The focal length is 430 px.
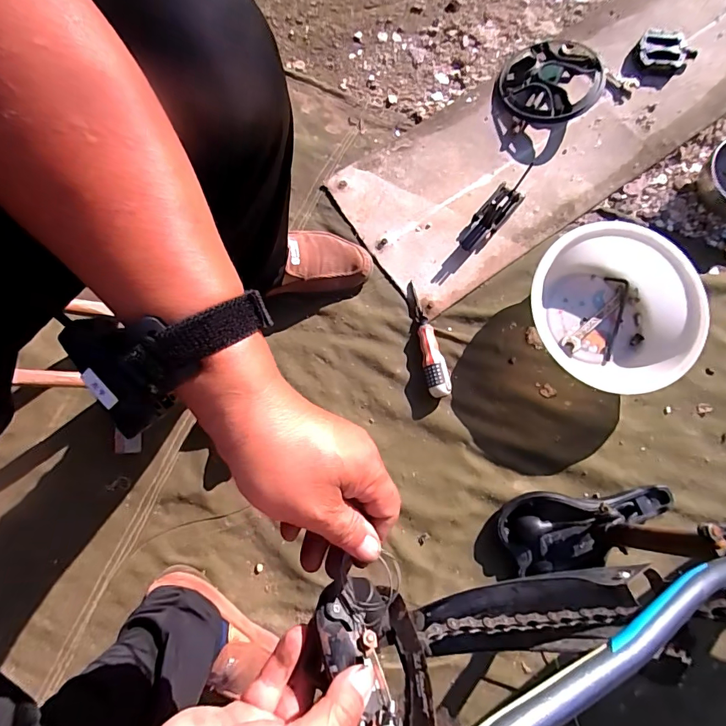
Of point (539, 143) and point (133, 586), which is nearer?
point (133, 586)

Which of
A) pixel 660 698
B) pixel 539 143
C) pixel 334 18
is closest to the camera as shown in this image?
pixel 660 698

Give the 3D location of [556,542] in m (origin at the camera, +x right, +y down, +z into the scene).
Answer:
(0.277, 0.256, 0.608)

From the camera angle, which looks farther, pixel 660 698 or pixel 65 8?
pixel 660 698

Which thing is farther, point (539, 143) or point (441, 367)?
point (539, 143)

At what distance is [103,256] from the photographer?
0.199 m

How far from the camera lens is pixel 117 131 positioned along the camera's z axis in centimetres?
18.5

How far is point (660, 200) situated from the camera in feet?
2.334

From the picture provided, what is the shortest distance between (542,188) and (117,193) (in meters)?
0.703

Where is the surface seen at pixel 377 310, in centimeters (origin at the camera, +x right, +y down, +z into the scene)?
(2.3, -8.5, 69.2)

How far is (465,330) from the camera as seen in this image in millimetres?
682

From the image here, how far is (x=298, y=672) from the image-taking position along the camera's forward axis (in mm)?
281

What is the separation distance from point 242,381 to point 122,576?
0.577m

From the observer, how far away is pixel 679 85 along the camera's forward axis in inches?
28.11

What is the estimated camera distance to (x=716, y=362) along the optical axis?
65.7 centimetres

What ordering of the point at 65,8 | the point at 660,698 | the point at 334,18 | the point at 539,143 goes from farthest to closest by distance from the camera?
1. the point at 334,18
2. the point at 539,143
3. the point at 660,698
4. the point at 65,8

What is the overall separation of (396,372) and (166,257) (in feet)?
1.642

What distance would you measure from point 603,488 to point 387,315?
16.51 inches

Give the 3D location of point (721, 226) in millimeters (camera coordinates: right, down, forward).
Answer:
(585, -222, 695)

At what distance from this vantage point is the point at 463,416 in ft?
2.181

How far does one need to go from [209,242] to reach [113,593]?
0.624m

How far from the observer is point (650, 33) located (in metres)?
0.717
